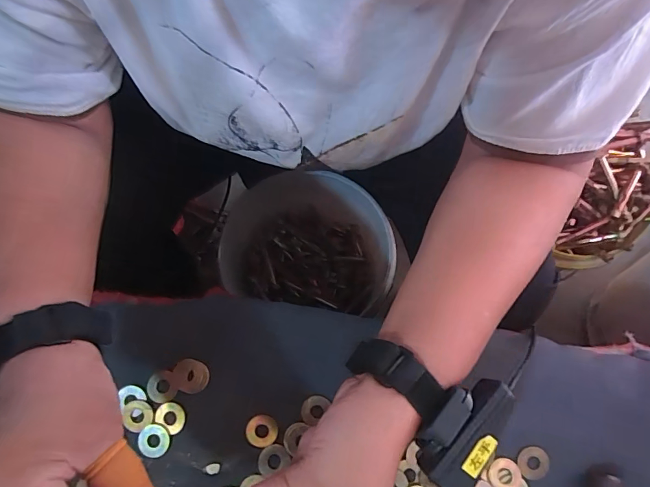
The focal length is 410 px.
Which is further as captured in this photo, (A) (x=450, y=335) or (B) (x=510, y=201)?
(B) (x=510, y=201)

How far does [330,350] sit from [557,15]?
0.273 meters

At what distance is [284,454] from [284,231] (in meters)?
0.470

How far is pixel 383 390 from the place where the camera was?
9.39 inches

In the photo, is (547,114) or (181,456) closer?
(547,114)

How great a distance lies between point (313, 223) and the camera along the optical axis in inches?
28.84

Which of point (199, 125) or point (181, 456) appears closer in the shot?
point (181, 456)

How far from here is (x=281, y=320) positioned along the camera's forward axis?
350 mm

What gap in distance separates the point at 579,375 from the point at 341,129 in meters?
0.286

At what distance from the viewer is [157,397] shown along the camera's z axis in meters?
0.324

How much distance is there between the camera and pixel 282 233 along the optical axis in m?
0.739

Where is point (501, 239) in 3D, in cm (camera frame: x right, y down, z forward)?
(12.1, -0.3, 27.9)

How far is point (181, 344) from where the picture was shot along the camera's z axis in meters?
0.339

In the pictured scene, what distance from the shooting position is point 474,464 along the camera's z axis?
232 millimetres

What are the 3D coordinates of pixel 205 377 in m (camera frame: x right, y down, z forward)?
(-0.096, 0.108, 0.327)

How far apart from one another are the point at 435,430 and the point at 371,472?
0.043 metres

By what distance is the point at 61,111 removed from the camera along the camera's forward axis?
0.293 m

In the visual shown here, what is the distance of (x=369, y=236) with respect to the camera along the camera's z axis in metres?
0.714

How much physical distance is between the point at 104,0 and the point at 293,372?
0.288 m

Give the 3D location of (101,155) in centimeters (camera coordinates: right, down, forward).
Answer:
(-18.8, -7.4, 34.1)

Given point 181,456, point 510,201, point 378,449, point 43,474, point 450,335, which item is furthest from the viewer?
point 181,456

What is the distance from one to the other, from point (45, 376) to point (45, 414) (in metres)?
0.022

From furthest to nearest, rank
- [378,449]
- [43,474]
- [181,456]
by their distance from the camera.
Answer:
[181,456], [378,449], [43,474]
